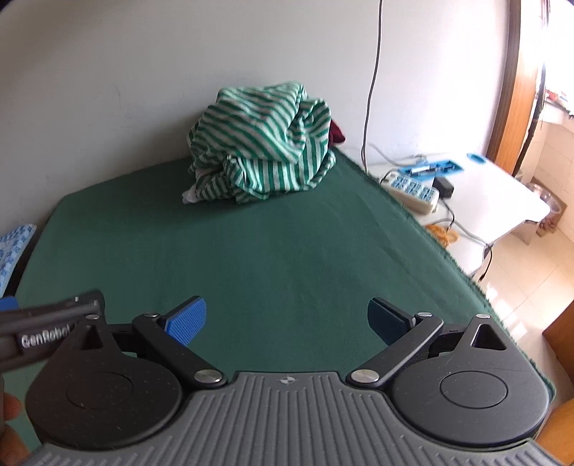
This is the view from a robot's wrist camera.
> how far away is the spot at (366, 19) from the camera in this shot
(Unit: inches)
About 20.5 in
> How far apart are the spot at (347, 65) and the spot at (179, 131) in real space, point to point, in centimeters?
About 47.6 cm
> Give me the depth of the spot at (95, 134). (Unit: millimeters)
About 514 mm
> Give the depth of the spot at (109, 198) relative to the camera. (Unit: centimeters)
About 53.0 cm
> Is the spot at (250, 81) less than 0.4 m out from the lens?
Nope
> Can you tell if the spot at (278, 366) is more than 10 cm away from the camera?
Yep
